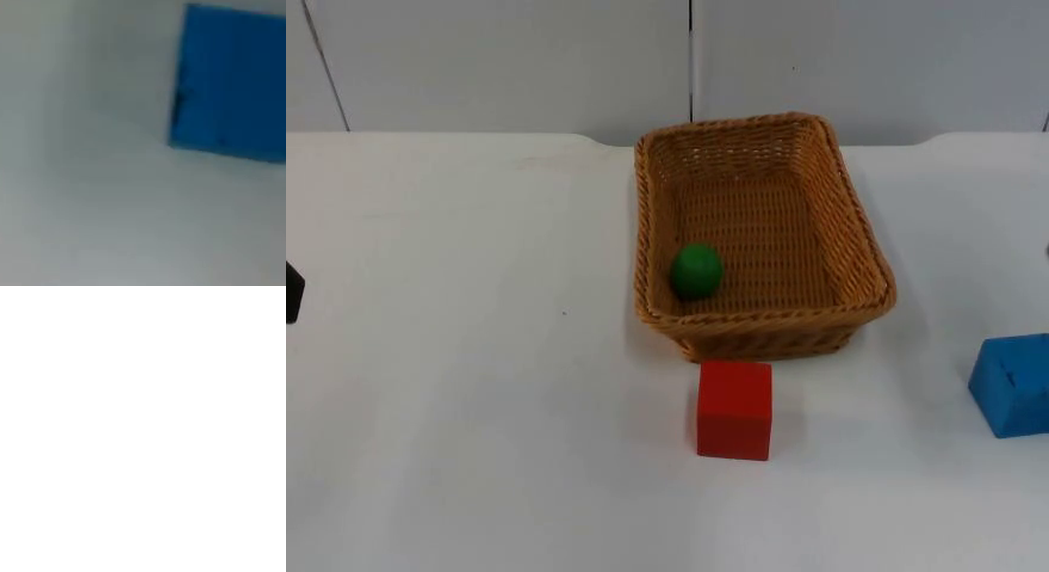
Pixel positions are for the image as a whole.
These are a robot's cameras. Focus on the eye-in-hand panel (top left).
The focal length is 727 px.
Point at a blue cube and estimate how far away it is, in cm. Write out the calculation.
Location: (244, 82)
Edges: (234, 155), (255, 12)
Span in pixels = sqrt((255 - 234)^2 + (155 - 12)^2) = 145 px
True span: about 5.2 cm
Depth = focal length * true span / span in pixels = 727 * 5.2 / 145 = 26.1 cm
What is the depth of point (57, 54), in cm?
31.9
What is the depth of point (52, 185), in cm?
31.5
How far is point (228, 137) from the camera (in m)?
0.261
